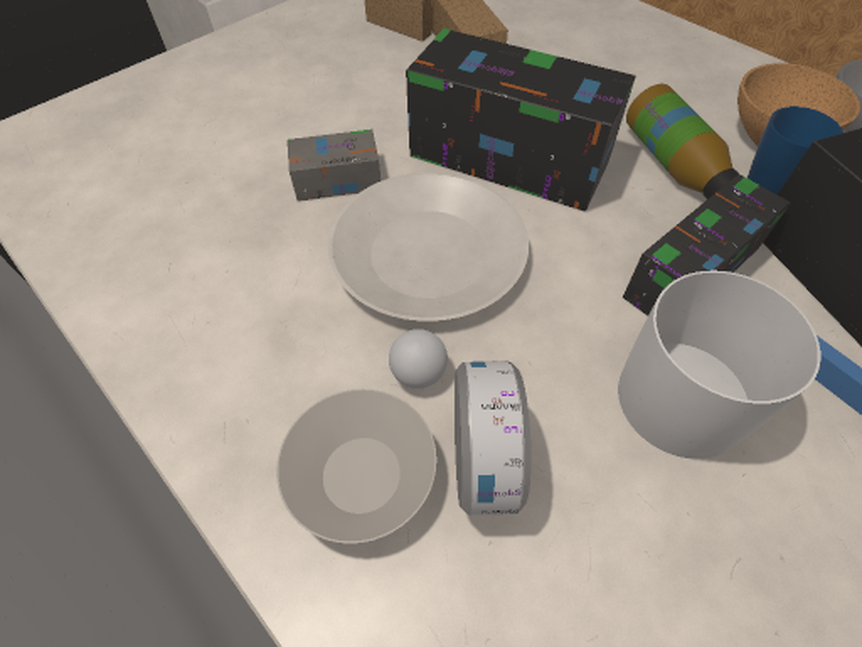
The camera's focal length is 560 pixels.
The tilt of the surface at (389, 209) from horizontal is 26°.
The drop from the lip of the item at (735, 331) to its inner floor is 76mm.
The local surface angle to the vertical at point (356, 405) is 41°.
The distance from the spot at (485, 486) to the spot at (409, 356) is 105mm.
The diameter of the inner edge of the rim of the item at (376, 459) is 91mm.
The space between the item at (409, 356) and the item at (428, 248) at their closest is 12mm.
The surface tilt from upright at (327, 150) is 90°.
